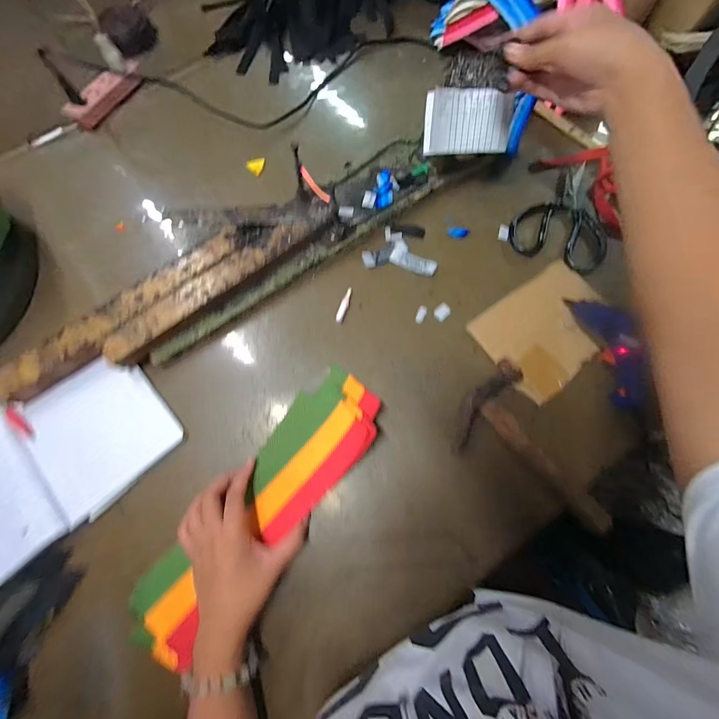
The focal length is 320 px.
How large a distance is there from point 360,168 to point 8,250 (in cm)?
48.8

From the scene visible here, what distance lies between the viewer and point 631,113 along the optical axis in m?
0.258

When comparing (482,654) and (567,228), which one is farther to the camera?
(567,228)

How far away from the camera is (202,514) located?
323mm

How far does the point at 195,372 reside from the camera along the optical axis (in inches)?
15.66

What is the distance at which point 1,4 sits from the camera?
2.071 feet

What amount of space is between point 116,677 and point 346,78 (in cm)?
87.0

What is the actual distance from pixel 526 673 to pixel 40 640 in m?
0.455

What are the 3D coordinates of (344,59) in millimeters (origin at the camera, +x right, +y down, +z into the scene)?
(-27, -530, 566)

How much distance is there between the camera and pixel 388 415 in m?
0.382

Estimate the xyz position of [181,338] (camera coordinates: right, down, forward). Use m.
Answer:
(-0.220, -0.026, 0.396)

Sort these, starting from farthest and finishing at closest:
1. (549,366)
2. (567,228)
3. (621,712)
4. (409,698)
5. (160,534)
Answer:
(567,228) > (549,366) > (160,534) > (409,698) > (621,712)

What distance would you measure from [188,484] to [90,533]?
0.112 m

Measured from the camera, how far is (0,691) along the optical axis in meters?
0.308

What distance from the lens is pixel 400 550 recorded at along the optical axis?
0.344 m

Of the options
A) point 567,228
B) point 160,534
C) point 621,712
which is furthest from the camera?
point 567,228

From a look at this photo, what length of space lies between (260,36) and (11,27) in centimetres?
52.6

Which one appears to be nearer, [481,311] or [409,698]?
[409,698]

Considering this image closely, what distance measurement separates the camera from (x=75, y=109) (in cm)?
51.6

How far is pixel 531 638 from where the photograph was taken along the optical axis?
0.716ft

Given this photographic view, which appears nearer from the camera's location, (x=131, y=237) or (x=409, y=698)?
(x=409, y=698)

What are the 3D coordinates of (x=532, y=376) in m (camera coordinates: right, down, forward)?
(0.213, 0.021, 0.396)

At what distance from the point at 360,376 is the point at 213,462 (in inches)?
7.80
